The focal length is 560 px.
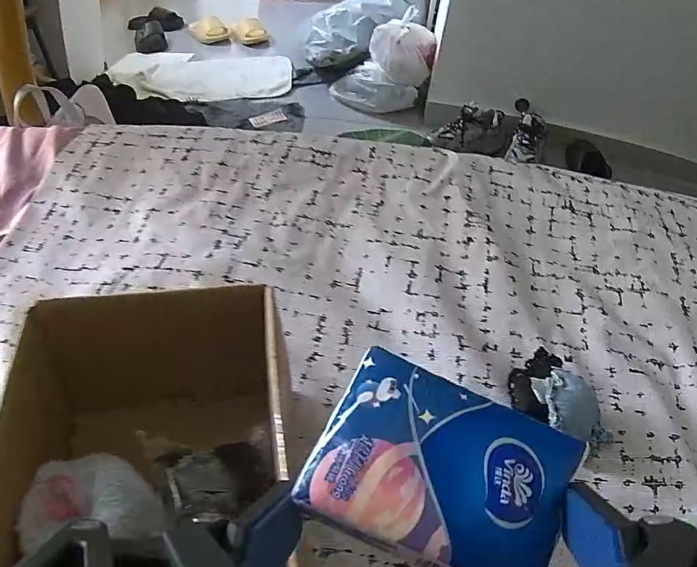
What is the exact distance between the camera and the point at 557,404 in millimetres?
326

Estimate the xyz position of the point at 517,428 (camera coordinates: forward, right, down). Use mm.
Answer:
(137, 44, 38)

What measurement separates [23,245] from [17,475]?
12.55 inches

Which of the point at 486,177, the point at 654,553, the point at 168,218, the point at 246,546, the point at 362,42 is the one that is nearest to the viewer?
the point at 654,553

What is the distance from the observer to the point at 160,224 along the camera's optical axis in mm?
495

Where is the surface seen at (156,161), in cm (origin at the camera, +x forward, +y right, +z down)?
(56.3, -20.7, -13.4)

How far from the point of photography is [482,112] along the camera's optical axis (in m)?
1.411

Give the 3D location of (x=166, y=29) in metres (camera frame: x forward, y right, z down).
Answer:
(1.992, -0.758, -1.032)

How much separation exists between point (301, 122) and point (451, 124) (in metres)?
0.410

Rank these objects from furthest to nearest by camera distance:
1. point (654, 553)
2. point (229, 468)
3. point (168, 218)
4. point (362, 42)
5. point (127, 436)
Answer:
point (362, 42), point (168, 218), point (127, 436), point (229, 468), point (654, 553)

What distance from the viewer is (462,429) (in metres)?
0.136

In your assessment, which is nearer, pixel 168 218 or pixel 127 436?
pixel 127 436

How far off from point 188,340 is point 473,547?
0.241 meters

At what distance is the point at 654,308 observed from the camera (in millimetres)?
440

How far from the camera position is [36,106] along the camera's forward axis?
2.996ft

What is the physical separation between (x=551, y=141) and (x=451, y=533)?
1.523 m

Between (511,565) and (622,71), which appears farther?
(622,71)

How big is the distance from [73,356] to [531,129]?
1.294 m

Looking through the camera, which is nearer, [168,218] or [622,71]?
[168,218]

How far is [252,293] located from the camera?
1.004 ft

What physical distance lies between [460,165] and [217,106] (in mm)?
1173

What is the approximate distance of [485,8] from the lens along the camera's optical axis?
4.227 ft

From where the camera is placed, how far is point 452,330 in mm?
410
